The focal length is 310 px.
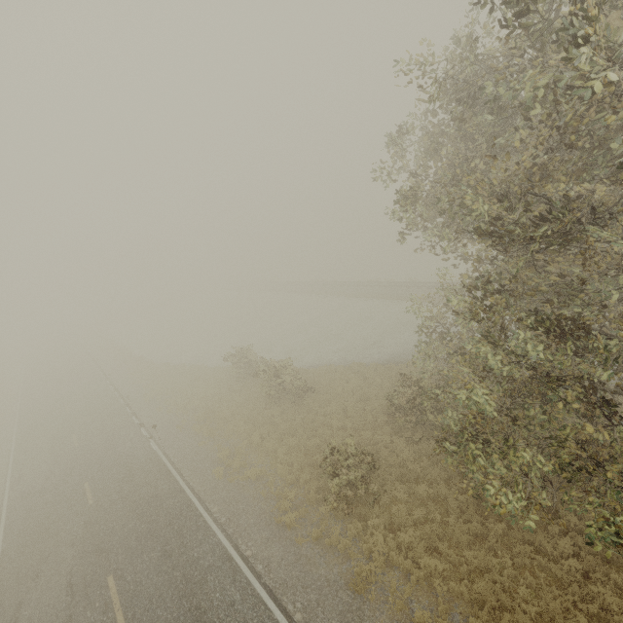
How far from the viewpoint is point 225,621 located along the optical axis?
9555 mm

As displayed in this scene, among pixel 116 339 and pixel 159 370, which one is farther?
pixel 116 339

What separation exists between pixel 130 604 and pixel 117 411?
17.2 meters

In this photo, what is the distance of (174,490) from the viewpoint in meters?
15.3

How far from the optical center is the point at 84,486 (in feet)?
55.7

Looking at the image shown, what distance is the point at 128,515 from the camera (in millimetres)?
14359

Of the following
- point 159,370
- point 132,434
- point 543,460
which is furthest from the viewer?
point 159,370

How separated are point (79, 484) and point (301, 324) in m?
24.5

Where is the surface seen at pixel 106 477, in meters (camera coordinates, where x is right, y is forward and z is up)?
(-11.37, 17.28, -9.21)

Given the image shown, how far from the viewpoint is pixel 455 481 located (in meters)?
12.4

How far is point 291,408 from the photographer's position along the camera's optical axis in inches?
782

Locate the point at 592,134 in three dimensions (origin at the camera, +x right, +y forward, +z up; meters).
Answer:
(4.94, 5.48, 3.11)

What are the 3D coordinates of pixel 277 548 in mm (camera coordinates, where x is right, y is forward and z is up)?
(-1249, 11586, -8816)

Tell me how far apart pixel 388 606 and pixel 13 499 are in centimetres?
2076

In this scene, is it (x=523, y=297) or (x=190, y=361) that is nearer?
(x=523, y=297)

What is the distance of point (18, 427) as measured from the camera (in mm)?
26219

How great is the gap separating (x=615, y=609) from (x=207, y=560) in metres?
12.2

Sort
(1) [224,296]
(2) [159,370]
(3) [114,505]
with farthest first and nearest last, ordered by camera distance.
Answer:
(1) [224,296] > (2) [159,370] > (3) [114,505]

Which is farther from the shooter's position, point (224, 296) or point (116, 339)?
point (224, 296)

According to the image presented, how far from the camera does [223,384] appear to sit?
25.0 m
